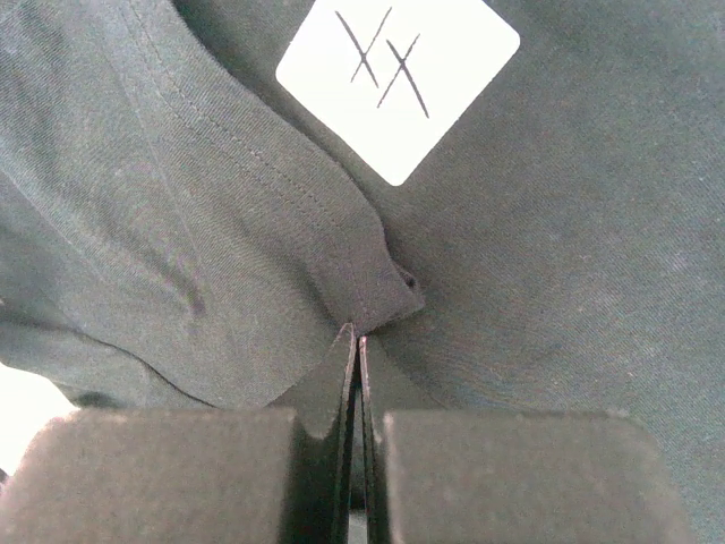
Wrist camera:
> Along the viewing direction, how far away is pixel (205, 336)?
Pixel (205, 336) sits about 16.8 cm away.
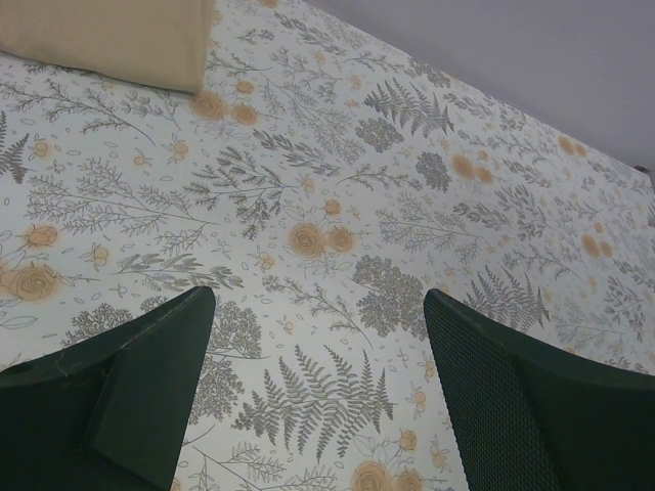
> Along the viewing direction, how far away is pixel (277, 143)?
Pixel (277, 143) sits about 45.0 cm away.
